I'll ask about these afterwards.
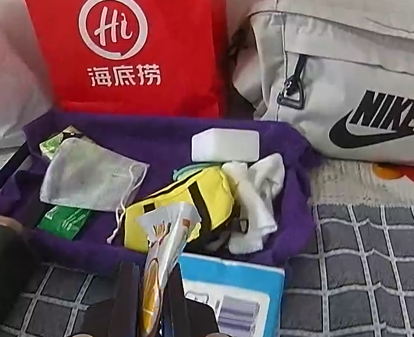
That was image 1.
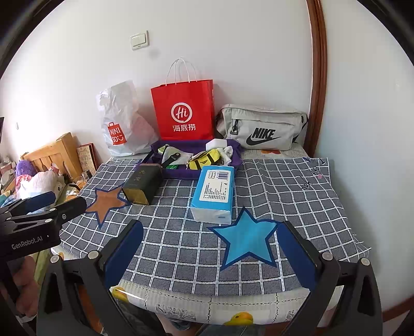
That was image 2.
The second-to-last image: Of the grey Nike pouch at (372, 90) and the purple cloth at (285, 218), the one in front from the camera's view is the purple cloth.
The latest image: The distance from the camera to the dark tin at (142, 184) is 0.399 m.
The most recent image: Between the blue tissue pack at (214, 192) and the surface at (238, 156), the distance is 0.216 m.
